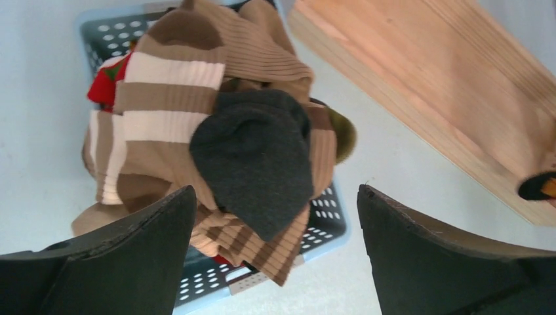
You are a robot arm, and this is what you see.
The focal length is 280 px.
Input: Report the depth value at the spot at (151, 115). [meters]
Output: 0.220 meters
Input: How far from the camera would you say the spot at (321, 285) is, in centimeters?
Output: 38.2 centimeters
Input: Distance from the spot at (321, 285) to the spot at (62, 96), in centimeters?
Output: 39.6 centimeters
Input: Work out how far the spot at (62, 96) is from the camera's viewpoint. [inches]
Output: 12.6 inches
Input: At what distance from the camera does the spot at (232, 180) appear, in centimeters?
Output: 20.2 centimeters
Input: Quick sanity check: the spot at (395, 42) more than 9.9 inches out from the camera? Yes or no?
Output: yes
